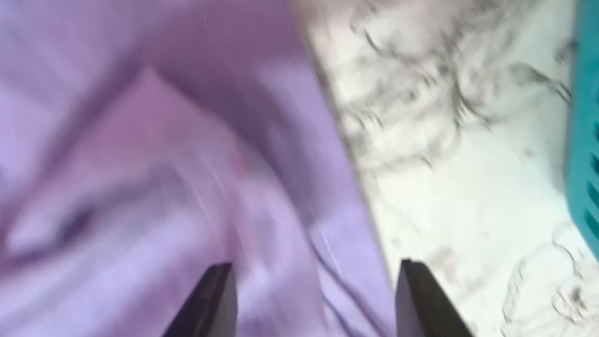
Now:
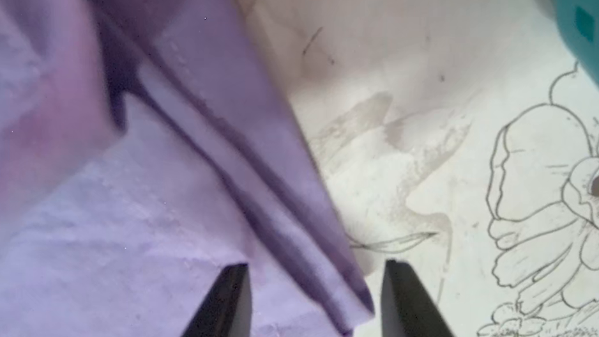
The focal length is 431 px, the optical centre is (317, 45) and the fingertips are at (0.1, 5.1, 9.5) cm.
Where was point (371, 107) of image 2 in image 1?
[437, 256]
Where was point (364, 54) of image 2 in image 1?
[439, 225]
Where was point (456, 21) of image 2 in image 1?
[499, 201]
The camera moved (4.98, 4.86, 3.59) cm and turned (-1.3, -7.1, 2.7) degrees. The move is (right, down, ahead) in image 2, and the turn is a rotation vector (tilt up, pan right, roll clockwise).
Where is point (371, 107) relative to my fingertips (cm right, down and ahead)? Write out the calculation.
Match in image 1: (437, 256)
Lens distortion: small, but non-square pixels can throw off triangulation
Depth ≈ 11.0 cm
Right of the camera = (x - centre x) * depth / focal length = (371 - 317) * 11.0 / 431 = 1.4 cm
Down from the camera = (y - centre y) * depth / focal length = (107 - 45) * 11.0 / 431 = 1.6 cm
Offset = (right, down, depth) - fingertips = (1.4, 1.6, 11.0) - (0.1, 5.1, 9.5) = (1.3, -3.5, 1.5) cm
Between the fingers? no
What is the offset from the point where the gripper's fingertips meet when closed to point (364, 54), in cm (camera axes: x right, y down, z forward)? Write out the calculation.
Match in image 1: (439, 225)
Lens distortion: small, but non-square pixels can throw off triangulation
Depth ≈ 10.4 cm
Right of the camera = (x - centre x) * depth / focal length = (364 - 317) * 10.4 / 431 = 1.1 cm
Down from the camera = (y - centre y) * depth / focal length = (54 - 45) * 10.4 / 431 = 0.2 cm
Offset = (right, down, depth) - fingertips = (1.1, 0.2, 10.4) - (0.1, 5.1, 9.5) = (1.0, -4.9, 0.9) cm
Between the fingers? no
